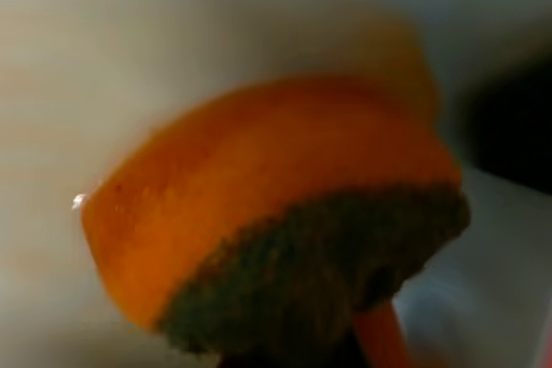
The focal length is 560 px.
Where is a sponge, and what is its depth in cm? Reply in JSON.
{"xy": [266, 222], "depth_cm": 8.2}
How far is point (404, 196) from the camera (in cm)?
9.2
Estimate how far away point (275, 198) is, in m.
0.083
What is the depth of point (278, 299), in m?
0.081
